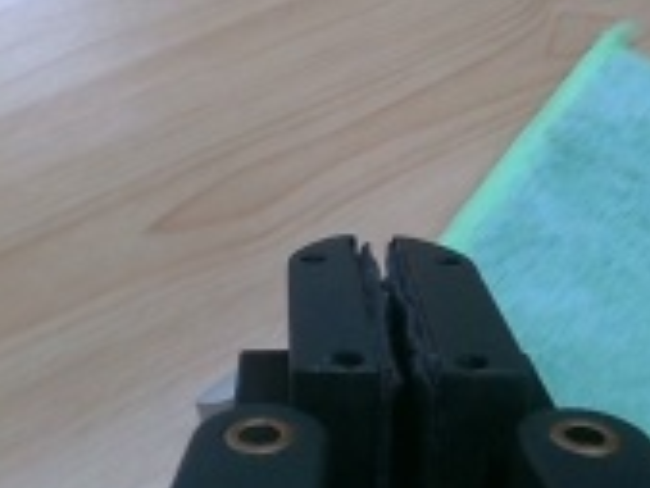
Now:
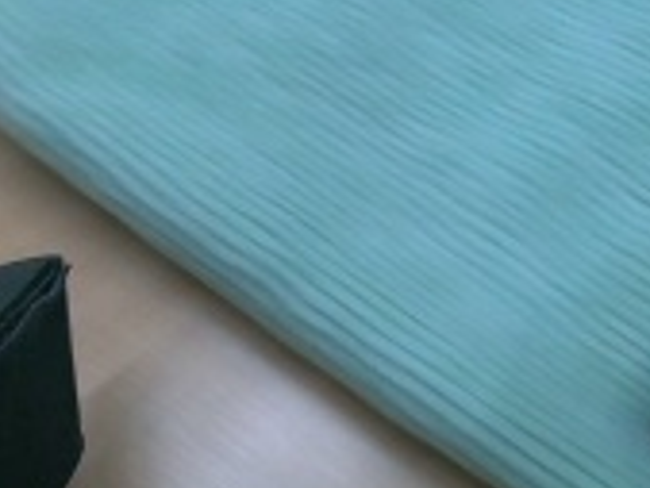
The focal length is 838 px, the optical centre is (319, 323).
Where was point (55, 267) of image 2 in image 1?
on the gripper
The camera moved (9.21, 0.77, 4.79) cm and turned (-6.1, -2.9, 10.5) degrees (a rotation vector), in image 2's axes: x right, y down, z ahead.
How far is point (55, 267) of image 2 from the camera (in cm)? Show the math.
Match in image 1: it moves with the camera, so can't triangulate
Estimated depth ≈ 9.4 cm
